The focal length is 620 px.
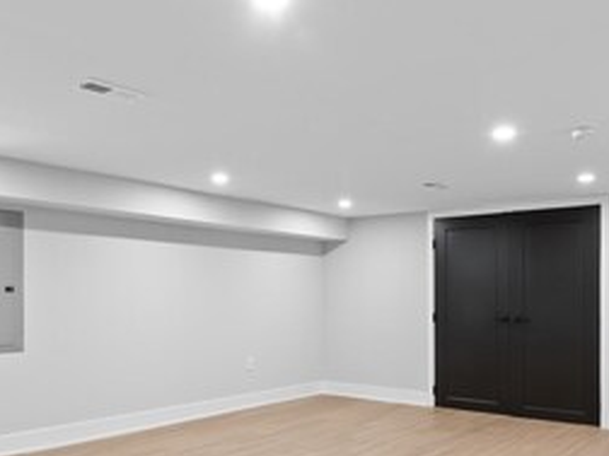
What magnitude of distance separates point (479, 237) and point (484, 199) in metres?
0.60

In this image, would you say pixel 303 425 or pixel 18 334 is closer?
pixel 18 334

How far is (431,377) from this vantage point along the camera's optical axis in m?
7.25

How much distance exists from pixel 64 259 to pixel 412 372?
4.25 metres

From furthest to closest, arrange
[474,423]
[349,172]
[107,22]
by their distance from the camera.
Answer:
1. [474,423]
2. [349,172]
3. [107,22]

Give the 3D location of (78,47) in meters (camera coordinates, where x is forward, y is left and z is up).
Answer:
(2.62, 0.94, 0.73)

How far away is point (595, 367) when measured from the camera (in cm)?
622

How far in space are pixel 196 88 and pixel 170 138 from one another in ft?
3.26

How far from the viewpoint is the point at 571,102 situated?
137 inches

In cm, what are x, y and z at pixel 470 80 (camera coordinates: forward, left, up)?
(314, -77, 68)

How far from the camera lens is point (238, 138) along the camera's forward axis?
412cm

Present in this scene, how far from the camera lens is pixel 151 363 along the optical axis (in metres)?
5.87

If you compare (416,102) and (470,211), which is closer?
(416,102)

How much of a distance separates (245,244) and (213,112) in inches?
147

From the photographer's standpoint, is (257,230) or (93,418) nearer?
(93,418)

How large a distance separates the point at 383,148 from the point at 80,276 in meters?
2.84

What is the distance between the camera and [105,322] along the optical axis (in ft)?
18.1

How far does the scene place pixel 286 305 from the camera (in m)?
7.66

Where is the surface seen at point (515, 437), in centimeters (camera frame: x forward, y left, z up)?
(558, -189, -192)

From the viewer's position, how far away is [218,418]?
631 centimetres

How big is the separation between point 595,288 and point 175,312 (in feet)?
13.7

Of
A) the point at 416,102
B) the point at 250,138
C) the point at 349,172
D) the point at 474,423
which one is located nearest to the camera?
the point at 416,102

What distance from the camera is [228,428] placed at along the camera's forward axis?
5.82m
